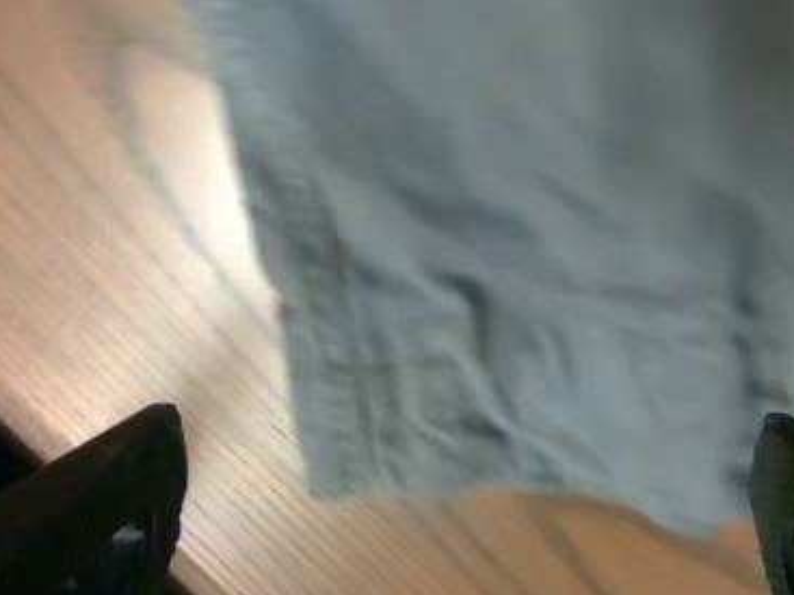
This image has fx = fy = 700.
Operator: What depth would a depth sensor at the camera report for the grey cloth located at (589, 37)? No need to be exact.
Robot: 7 inches
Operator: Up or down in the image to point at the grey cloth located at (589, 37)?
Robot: Up
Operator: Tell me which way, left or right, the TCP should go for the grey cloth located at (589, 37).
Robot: Right
